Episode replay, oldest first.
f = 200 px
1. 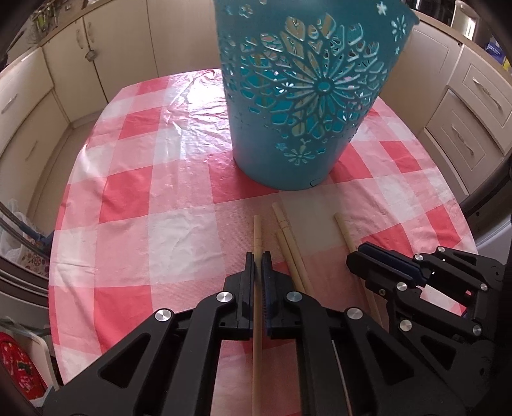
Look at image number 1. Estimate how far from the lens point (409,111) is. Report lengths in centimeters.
about 58.9 cm

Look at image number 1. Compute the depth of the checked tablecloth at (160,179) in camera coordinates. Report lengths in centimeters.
about 16.3 cm

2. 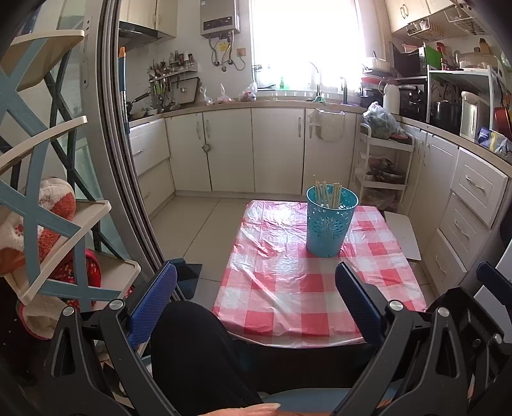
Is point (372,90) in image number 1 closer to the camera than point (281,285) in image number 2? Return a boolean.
true

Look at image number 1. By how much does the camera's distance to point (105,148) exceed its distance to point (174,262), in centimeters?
about 5.1 cm

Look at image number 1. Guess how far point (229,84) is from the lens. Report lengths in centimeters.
about 10.2 cm

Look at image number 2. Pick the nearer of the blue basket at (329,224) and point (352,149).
the blue basket at (329,224)

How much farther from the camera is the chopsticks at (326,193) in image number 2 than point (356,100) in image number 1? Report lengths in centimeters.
41.7 cm

